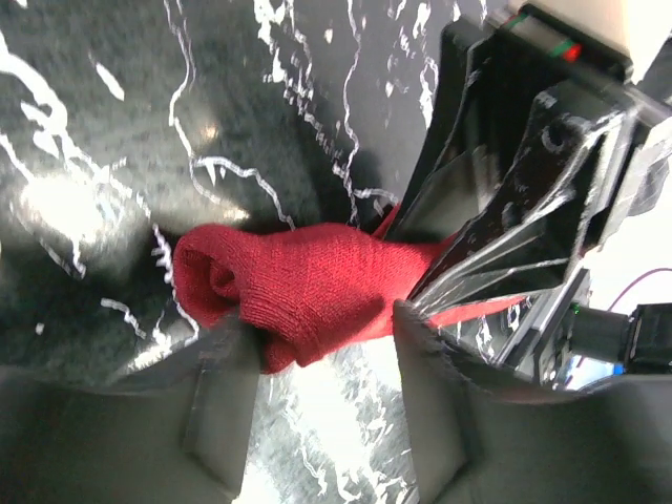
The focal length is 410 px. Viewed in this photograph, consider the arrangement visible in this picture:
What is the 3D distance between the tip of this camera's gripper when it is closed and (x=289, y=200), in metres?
0.058

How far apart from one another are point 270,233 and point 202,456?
118 millimetres

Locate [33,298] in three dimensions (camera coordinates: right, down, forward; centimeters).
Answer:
(-8.9, 1.2, 11.8)

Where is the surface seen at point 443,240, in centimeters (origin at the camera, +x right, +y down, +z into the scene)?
(5.5, -0.8, 21.3)

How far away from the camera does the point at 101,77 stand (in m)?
0.124

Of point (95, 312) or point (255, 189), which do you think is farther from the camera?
point (255, 189)

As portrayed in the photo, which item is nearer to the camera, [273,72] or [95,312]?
[95,312]

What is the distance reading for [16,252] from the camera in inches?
4.49

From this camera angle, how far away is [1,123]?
10.9 cm

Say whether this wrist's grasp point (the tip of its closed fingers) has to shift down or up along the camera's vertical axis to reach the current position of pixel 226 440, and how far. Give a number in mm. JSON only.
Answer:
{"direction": "down", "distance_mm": 18}

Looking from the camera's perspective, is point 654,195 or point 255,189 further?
point 654,195

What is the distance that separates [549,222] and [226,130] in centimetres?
12.9

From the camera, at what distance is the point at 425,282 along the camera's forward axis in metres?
0.174

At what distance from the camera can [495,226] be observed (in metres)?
0.153

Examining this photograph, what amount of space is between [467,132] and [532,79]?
0.035m

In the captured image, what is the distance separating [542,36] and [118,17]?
0.136m

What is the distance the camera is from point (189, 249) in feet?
0.456

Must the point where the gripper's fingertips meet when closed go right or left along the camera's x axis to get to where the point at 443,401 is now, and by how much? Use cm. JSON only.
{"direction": "right", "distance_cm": 2.3}

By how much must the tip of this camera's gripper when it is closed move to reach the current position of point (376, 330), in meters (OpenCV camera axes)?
(0.017, 0.010, 0.010)

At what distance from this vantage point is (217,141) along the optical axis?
6.07 inches

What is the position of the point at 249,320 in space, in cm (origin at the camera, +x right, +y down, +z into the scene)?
(-2.5, 1.9, 11.7)

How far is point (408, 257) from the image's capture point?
0.172 metres

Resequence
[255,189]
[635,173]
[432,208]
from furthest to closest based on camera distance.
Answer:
[432,208], [255,189], [635,173]

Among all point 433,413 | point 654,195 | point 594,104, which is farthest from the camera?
point 654,195

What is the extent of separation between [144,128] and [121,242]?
3.8cm

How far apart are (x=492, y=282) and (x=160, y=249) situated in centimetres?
14.1

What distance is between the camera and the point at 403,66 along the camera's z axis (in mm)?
229
